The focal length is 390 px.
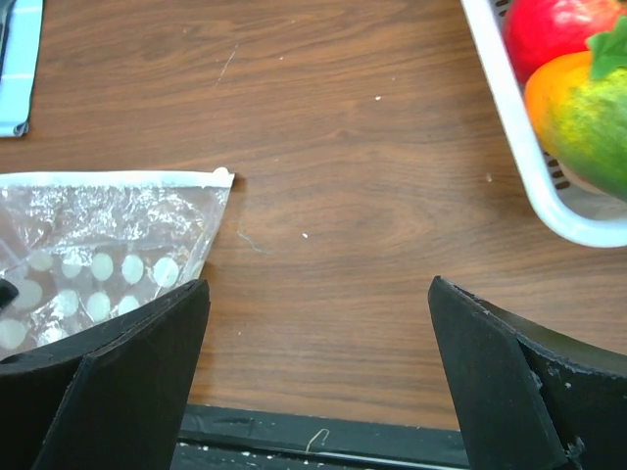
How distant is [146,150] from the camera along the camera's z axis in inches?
15.91

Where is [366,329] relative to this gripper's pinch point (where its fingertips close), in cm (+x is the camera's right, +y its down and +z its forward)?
(4.1, 5.8, 18.3)

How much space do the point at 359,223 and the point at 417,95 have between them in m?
0.123

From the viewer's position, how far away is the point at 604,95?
177 mm

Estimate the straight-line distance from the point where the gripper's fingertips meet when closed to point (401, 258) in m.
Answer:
0.192

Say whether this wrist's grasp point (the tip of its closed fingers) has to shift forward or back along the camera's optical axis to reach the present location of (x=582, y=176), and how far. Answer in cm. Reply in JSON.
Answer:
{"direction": "forward", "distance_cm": 5.7}

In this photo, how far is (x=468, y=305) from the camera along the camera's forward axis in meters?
0.112

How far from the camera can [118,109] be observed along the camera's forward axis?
41.8cm

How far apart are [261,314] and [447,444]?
192 mm

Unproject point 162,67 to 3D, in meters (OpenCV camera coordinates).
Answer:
(-0.170, -0.186, 0.407)

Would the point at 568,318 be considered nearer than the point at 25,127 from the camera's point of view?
Yes

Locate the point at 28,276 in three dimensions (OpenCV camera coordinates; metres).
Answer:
(-0.304, 0.037, 0.396)

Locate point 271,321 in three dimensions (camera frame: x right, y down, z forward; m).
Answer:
(-0.046, 0.074, 0.355)

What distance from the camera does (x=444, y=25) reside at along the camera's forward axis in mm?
333

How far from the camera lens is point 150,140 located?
1.325 feet

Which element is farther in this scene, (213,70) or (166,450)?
(213,70)

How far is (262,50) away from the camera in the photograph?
1.238ft

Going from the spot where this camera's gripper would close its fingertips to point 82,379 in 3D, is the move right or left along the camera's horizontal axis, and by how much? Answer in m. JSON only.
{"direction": "left", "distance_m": 0.044}

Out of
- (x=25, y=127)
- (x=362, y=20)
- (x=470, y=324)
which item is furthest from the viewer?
(x=25, y=127)

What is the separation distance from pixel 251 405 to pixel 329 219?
0.611 feet

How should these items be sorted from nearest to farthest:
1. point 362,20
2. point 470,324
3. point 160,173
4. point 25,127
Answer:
point 470,324
point 362,20
point 160,173
point 25,127

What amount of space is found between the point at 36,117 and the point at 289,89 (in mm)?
315

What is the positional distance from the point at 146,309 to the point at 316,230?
0.247 metres

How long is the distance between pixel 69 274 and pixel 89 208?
7.3 centimetres

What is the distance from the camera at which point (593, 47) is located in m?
0.184

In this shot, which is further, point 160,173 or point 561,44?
point 160,173

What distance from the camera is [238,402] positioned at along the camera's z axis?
358mm
